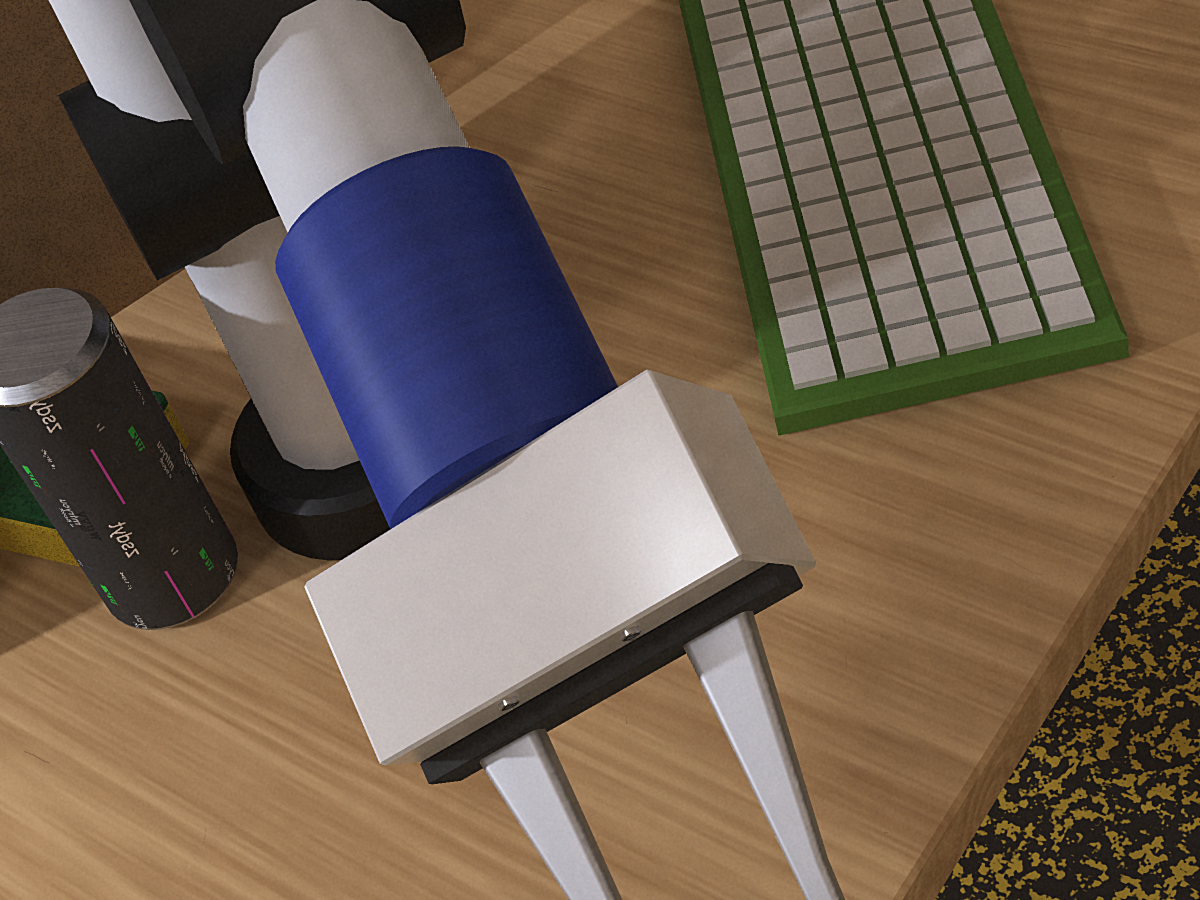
The vector from point (x=707, y=447) to the can near (x=107, y=462) has a length of 300 mm.
Point (x=340, y=362) lies at a distance from point (x=372, y=507) of about 260 mm.
The depth offset of point (x=86, y=325) relative to point (x=495, y=700) is 212 mm.
The can near (x=107, y=462) is at a depth of 687 mm.
Along the camera's viewing axis, point (x=707, y=447) is 455 mm out.
